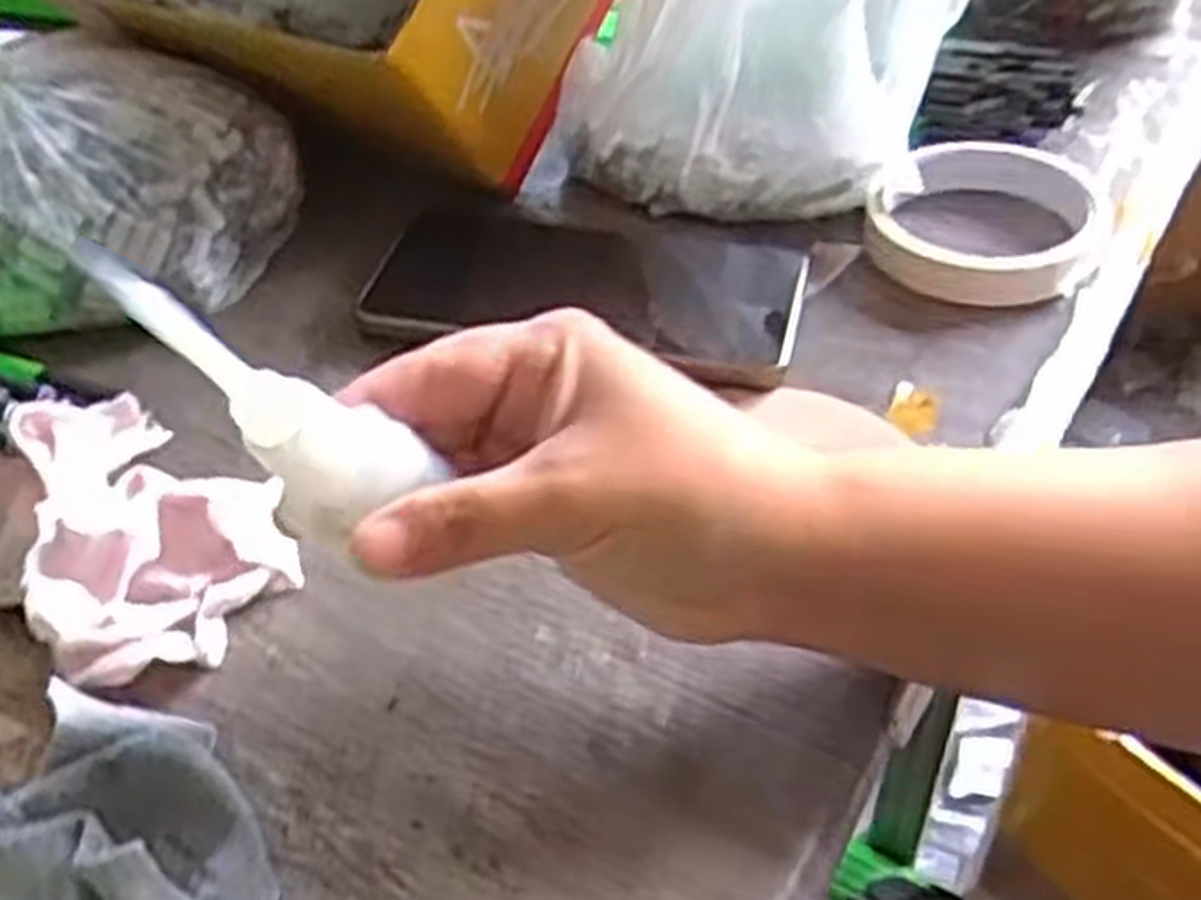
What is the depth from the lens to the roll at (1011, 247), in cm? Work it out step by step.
Opposite edges: (863, 227), (1110, 225)
Physical span parallel to the image plane: about 9.6 cm
Span in the image = sqrt((1110 - 863)^2 + (227 - 225)^2) = 247 px
Focal length: about 1300 px
Distance from the camera = focal length * physical span / span in the image = 1300 * 9.6 / 247 = 50.5 cm
